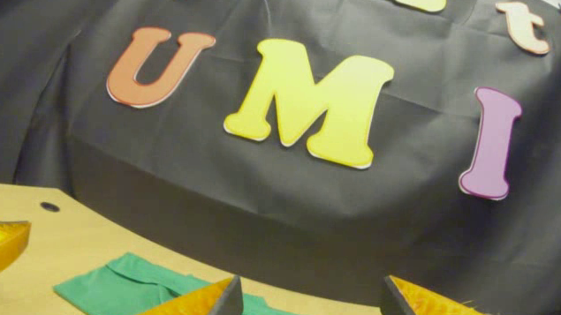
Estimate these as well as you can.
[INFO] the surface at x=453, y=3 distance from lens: 680 mm
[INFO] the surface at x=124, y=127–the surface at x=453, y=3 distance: 1097 mm
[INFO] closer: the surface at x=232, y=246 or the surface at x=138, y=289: The surface at x=138, y=289
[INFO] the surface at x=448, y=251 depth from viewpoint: 524 mm
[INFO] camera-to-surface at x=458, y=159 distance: 541 mm
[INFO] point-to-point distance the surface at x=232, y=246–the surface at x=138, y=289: 261 mm
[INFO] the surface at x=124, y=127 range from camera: 662 mm
